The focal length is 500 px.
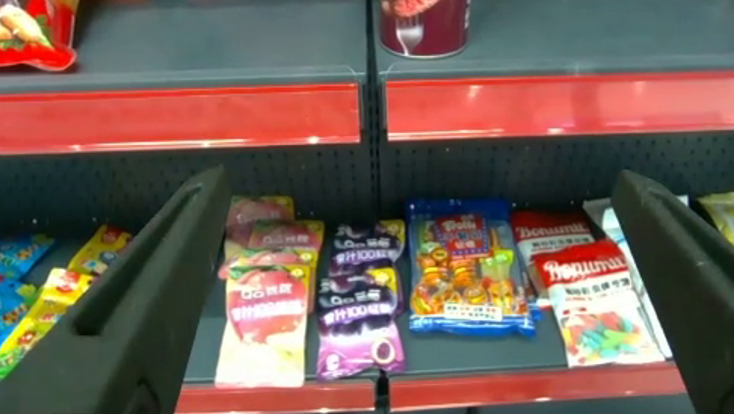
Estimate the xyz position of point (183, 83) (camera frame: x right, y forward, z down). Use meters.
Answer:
(-0.118, 0.322, -0.080)

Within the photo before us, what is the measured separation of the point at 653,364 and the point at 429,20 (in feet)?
1.719

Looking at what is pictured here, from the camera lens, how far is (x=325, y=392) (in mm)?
599

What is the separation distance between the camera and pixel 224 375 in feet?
2.005

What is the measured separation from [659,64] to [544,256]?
408 millimetres

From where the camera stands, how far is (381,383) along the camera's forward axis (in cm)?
60.6

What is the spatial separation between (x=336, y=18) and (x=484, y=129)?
161 mm

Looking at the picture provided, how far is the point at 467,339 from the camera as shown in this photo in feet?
2.051

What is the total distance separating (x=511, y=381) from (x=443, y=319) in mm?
111

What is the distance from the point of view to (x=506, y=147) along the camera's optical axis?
726 mm

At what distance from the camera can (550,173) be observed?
0.761 meters

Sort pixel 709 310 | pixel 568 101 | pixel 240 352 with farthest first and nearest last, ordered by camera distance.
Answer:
pixel 240 352 > pixel 568 101 > pixel 709 310

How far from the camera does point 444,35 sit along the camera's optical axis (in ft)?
1.078

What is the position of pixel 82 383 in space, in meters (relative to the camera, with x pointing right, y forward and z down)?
(-0.039, 0.069, 0.024)

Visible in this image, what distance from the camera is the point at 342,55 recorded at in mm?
343

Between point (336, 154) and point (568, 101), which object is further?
point (336, 154)

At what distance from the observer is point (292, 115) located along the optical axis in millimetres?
327

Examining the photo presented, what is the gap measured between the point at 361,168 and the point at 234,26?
37.3cm

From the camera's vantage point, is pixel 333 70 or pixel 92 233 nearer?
pixel 333 70

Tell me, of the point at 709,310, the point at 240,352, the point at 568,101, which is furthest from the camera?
the point at 240,352

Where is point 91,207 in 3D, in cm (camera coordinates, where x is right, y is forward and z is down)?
(-43.5, 79.3, 0.2)

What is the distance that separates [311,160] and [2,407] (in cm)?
67.5

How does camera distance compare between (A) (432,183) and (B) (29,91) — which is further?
(A) (432,183)
